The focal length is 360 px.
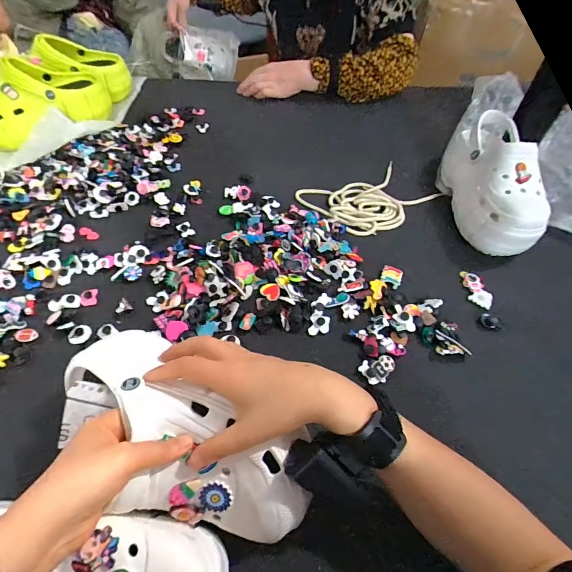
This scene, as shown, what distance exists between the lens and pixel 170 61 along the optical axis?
1.14m

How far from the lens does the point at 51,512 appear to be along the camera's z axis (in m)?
0.22

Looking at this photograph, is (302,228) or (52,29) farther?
(52,29)

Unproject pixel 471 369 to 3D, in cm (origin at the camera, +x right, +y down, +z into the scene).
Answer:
(22.6, 10.2, 43.4)

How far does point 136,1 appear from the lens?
2.12m

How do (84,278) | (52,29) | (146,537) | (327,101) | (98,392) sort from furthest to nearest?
1. (52,29)
2. (327,101)
3. (84,278)
4. (98,392)
5. (146,537)

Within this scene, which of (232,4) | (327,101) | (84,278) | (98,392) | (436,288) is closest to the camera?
(98,392)

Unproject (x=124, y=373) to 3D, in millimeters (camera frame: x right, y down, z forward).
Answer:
(-149, 81, 328)

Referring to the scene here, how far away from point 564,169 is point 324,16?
658mm

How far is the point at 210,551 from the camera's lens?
0.955ft

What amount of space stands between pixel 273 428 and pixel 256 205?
15.85 inches

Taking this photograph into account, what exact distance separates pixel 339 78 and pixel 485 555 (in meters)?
0.83

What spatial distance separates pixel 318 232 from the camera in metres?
0.55

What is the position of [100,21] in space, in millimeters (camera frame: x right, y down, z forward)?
(-1078, -1538, 2074)

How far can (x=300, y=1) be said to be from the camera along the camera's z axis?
0.92m

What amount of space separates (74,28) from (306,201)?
236.9 centimetres

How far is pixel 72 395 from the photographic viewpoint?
31.4cm

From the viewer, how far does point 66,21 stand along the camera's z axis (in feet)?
6.78

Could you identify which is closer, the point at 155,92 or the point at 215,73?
the point at 155,92

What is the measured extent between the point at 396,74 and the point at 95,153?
0.64 m

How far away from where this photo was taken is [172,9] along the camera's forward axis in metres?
1.02

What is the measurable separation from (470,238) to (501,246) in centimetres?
4.4

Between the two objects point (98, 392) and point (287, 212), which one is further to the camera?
point (287, 212)
